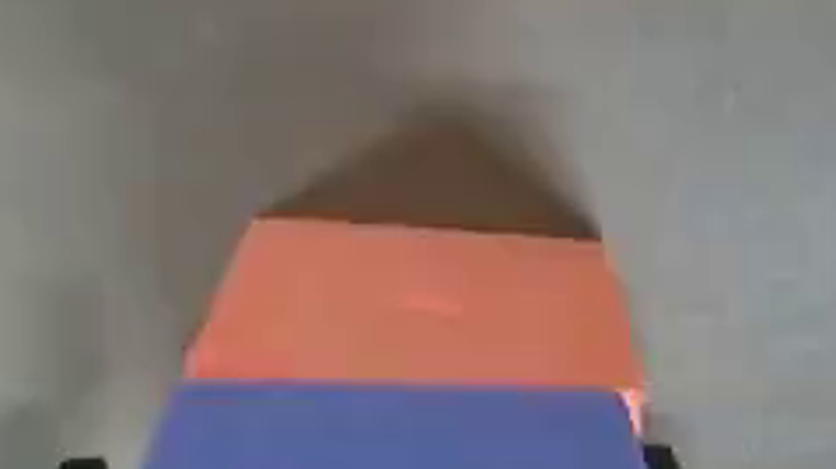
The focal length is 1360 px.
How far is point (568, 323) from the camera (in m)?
0.199
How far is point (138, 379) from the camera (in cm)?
24.2
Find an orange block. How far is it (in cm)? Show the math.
Pixel: (320, 299)
Edge pixels: (222, 290), (632, 334)
Size in pixels = √((632 − 222)² + (334 − 290)²) = 412 px
True size ≈ 6.0 cm
Distance = focal length × true size ÷ size in pixels = 1360 × 6.0 ÷ 412 = 19.8 cm
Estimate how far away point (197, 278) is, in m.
0.239
